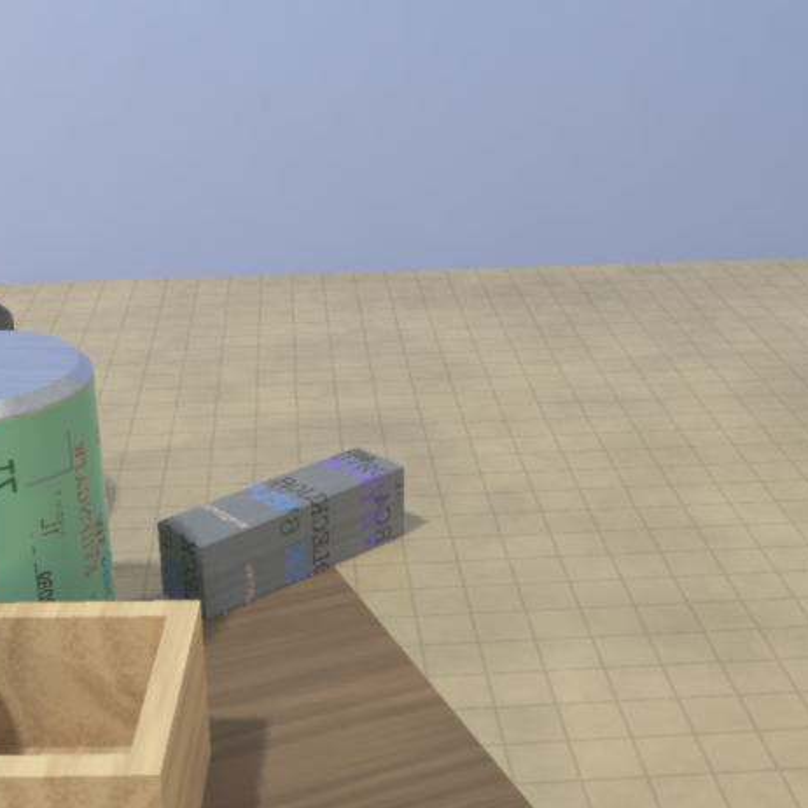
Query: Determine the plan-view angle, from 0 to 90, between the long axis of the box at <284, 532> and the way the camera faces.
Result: 47 deg
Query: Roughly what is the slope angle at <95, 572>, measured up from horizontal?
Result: 90 deg
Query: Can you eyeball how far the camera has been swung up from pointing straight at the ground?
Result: 68 deg
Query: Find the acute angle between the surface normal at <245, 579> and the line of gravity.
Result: 90 deg
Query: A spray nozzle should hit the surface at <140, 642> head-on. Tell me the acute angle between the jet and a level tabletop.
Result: 0 deg
